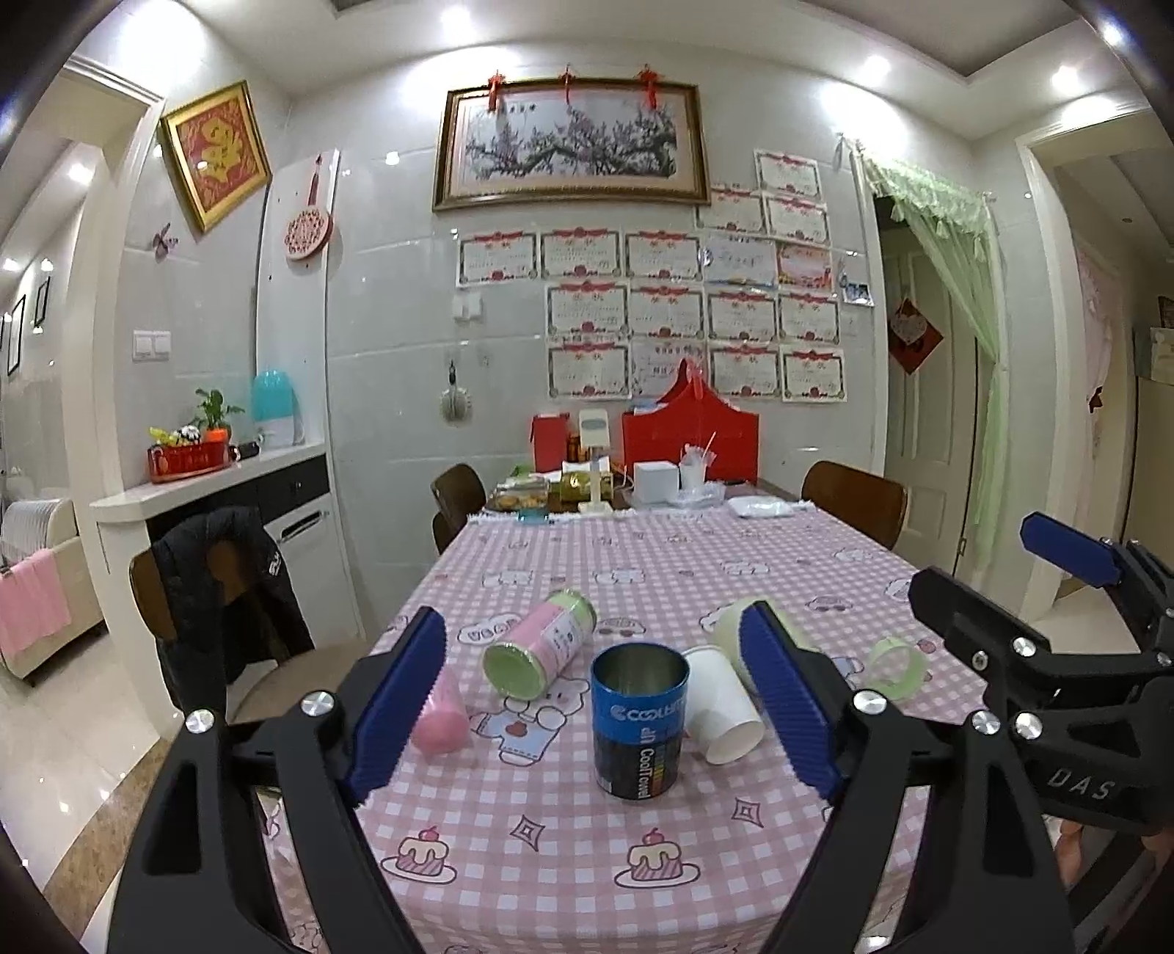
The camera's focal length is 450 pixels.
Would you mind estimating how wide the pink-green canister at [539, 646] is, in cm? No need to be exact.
6 centimeters
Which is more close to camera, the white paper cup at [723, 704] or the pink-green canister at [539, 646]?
It looks like the white paper cup is nearer.
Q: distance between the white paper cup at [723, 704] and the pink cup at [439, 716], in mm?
approx 222 millimeters
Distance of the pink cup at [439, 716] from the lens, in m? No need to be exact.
The camera is 0.31 meters from the pink cup at [439, 716].
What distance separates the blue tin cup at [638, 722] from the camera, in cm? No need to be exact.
It's roughly 25 centimeters from the lens.
